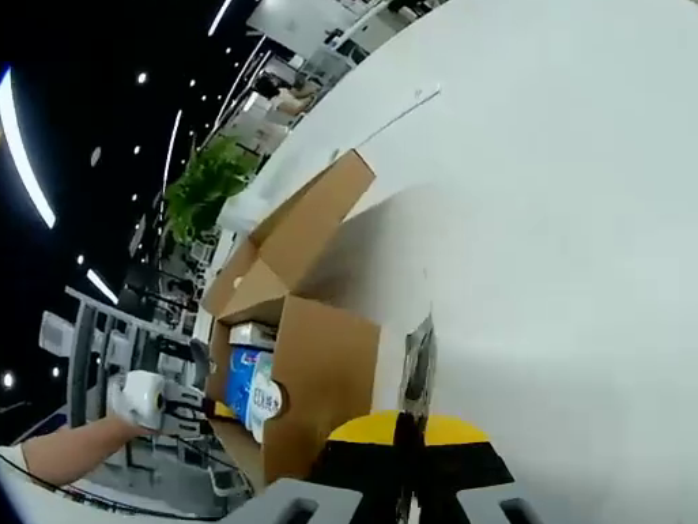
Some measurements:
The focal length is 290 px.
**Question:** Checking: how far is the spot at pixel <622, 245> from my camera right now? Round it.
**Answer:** 11 centimeters

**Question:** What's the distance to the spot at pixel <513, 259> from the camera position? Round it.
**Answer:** 17 centimeters

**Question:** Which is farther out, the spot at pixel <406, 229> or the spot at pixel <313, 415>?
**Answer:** the spot at pixel <406, 229>

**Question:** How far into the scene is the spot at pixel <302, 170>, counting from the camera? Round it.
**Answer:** 68 centimeters

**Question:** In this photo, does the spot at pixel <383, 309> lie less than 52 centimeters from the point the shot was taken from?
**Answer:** yes

